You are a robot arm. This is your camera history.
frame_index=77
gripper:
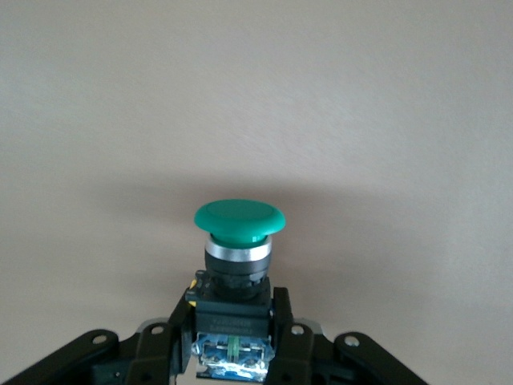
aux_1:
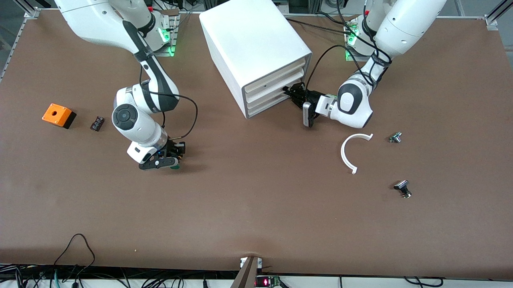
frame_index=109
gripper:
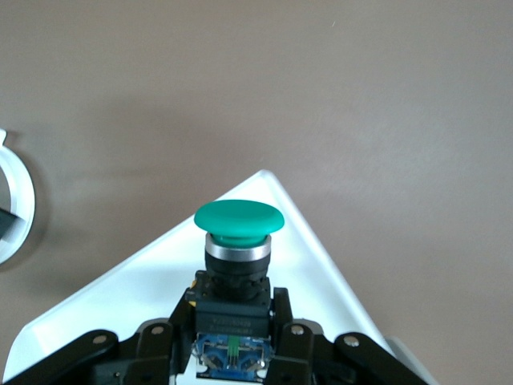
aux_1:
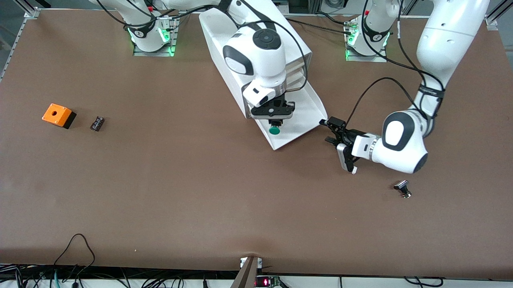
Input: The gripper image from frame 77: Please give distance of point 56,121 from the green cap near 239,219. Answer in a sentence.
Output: Measured point to point, point 56,121 and the green cap near 239,219 are 0.176 metres apart.
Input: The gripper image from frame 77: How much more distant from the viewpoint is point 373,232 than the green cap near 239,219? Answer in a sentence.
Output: The additional distance from the camera to point 373,232, beyond the green cap near 239,219, is 0.081 metres.
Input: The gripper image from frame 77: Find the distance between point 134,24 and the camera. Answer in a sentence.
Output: Looking through the camera, point 134,24 is about 0.209 metres away.
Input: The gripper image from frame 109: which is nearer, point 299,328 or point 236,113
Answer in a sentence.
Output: Of point 299,328 and point 236,113, the lower depth value goes to point 299,328.
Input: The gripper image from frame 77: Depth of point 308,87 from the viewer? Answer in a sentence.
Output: From where the picture was taken, point 308,87 is about 0.205 metres away.
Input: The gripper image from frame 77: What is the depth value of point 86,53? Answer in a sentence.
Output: Point 86,53 appears at a camera distance of 0.214 metres.
